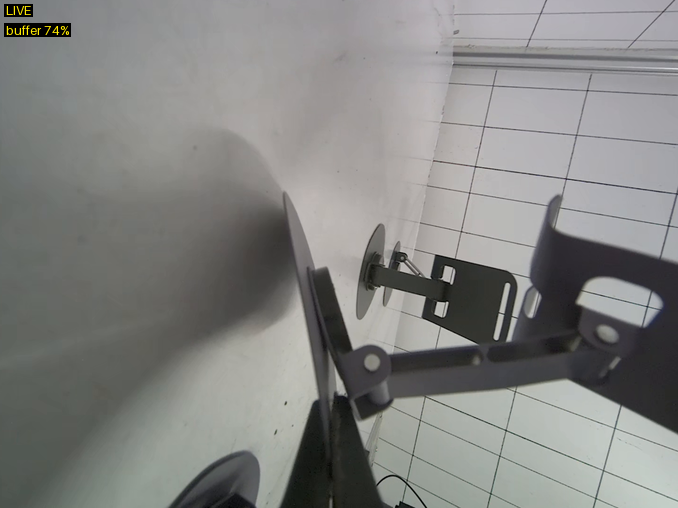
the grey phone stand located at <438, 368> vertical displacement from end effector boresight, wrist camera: up 15 millimetres
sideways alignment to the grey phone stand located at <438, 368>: right 33 millimetres
